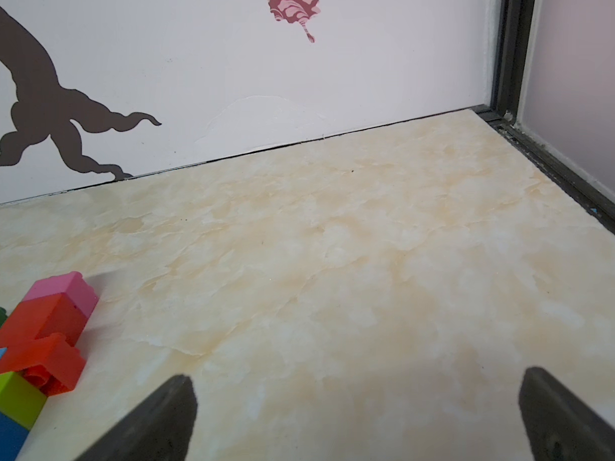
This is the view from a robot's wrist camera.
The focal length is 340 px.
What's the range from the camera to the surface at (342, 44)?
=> 44 centimeters
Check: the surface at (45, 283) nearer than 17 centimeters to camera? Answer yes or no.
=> no
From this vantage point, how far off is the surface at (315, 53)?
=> 44 centimeters
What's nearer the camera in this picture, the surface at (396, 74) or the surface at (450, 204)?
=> the surface at (450, 204)
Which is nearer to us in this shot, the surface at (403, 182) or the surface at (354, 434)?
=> the surface at (354, 434)
